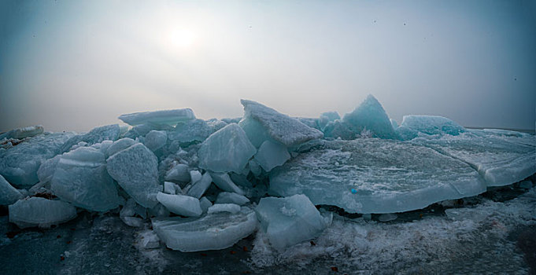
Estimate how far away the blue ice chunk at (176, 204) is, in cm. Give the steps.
Endpoints: (157, 201), (201, 207)
Physical size ~ 33.7 cm
Size in pixels = sqrt((201 - 157)**2 + (207 - 201)**2) = 44 px
Focal length ~ 260 px
Depth = focal length * physical size / size in pixels = 260 * 33.7 / 44 = 199.1 cm
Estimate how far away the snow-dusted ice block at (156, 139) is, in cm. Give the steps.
Endpoints: (143, 141), (167, 141)
Physical size ~ 26.7 cm
Size in pixels = 167 - 143 = 24 px
Depth = focal length * physical size / size in pixels = 260 * 26.7 / 24 = 289.2 cm
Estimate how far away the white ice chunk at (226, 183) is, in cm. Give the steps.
Endpoints: (209, 172), (244, 193)
Physical size ~ 37.7 cm
Size in pixels = sqrt((244 - 209)**2 + (193 - 172)**2) = 41 px
Depth = focal length * physical size / size in pixels = 260 * 37.7 / 41 = 239.1 cm
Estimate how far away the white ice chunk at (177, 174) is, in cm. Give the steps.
Endpoints: (164, 176), (190, 176)
Physical size ~ 24.2 cm
Size in pixels = 190 - 164 = 26 px
Depth = focal length * physical size / size in pixels = 260 * 24.2 / 26 = 242.0 cm
